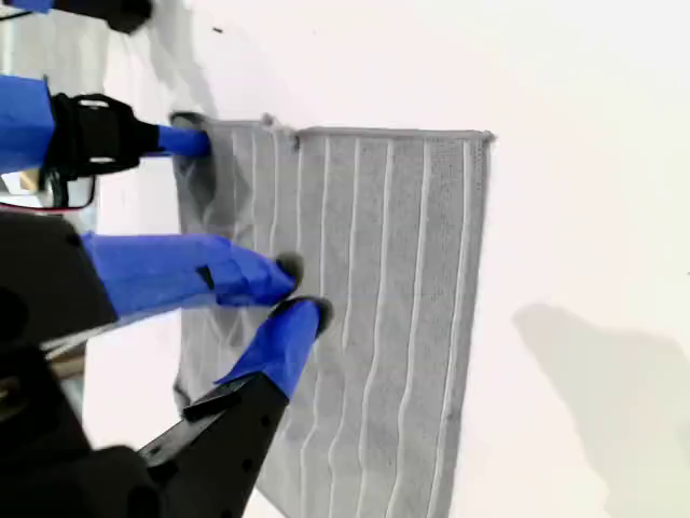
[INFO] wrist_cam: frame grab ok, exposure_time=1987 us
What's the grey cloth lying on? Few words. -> on a white surface
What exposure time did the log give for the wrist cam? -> The log gives an exposure time of 1987 us.
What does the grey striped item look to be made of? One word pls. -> Fabric
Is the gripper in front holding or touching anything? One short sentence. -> Its blue fingers are over the grey striped cloth, but it's not clear whether they're touching it.
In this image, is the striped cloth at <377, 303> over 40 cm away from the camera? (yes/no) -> no
